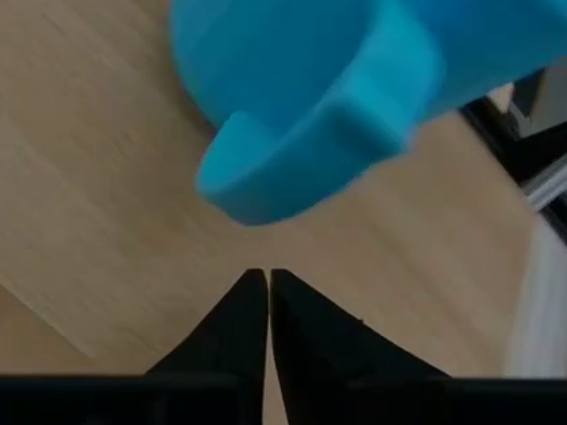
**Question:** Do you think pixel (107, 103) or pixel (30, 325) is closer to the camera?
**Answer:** pixel (107, 103)

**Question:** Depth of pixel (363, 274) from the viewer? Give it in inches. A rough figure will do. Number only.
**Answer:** 7

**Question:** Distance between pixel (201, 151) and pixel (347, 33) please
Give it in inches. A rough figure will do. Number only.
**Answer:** 3

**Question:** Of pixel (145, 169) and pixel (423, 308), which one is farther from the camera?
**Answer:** pixel (423, 308)

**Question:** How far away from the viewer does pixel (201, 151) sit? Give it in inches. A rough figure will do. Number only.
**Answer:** 6

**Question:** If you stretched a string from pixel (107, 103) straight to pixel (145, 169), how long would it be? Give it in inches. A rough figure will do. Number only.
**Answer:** 1

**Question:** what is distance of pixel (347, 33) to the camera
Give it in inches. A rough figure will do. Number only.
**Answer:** 3

